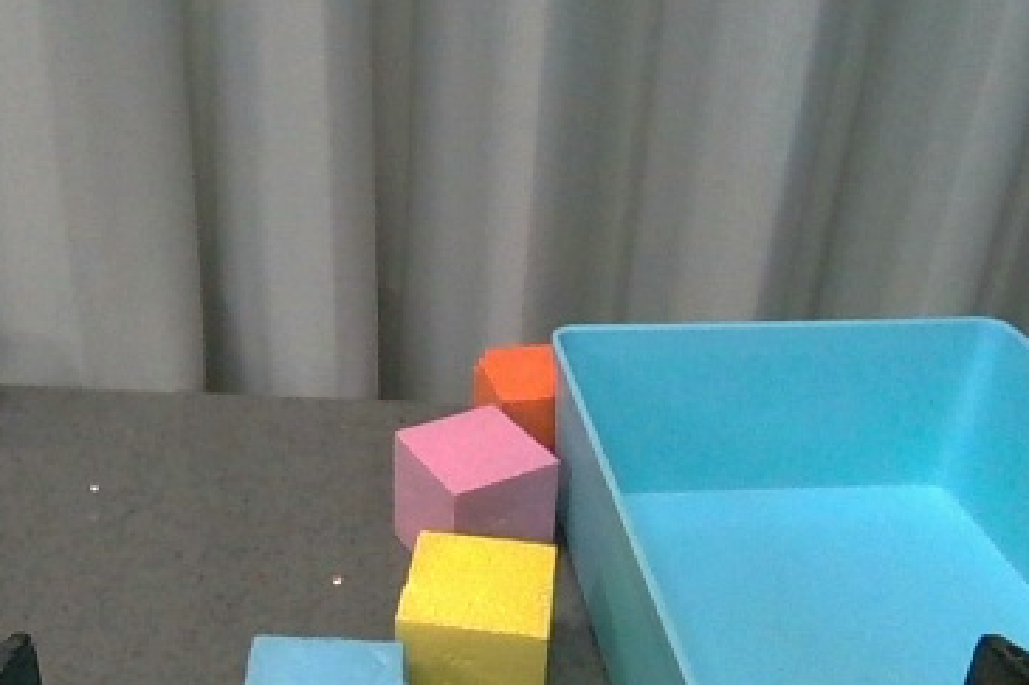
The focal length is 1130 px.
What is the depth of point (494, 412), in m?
0.577
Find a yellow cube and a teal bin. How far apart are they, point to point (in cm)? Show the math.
Yellow cube: at (477, 604), depth: about 44.6 cm
Teal bin: at (810, 511), depth: about 60.4 cm
Difference in the image plane: about 19.3 cm
Depth difference = 60.4 - 44.6 = 15.8 cm
Distance = sqrt(difference in the image plane^2 + depth difference^2) = sqrt(19.3^2 + 15.8^2) = 24.9 cm
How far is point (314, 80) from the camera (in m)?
0.611
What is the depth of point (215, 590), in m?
0.549
